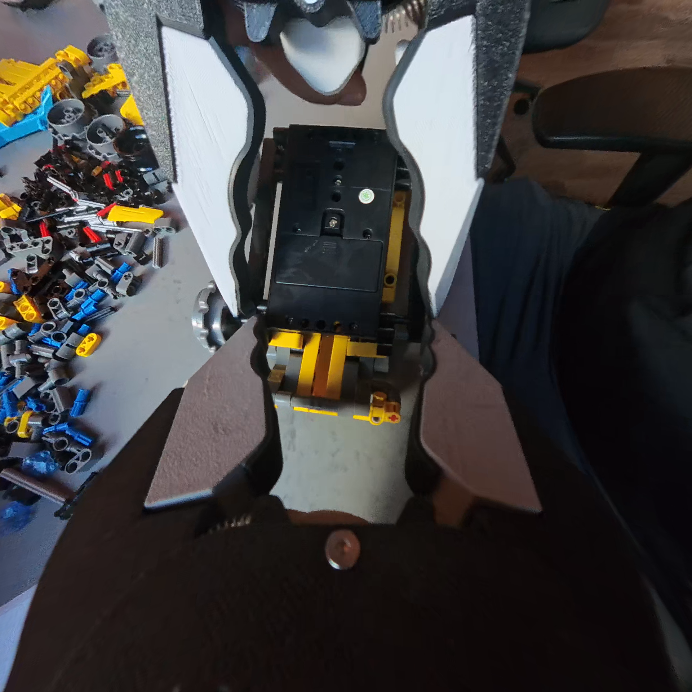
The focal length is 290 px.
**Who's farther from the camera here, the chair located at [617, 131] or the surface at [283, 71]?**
chair located at [617, 131]

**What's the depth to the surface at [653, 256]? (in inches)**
7.9

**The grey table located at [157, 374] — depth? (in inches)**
7.1

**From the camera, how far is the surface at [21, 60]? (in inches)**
10.9

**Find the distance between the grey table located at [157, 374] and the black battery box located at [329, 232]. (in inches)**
5.4

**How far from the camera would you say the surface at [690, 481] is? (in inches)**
6.9

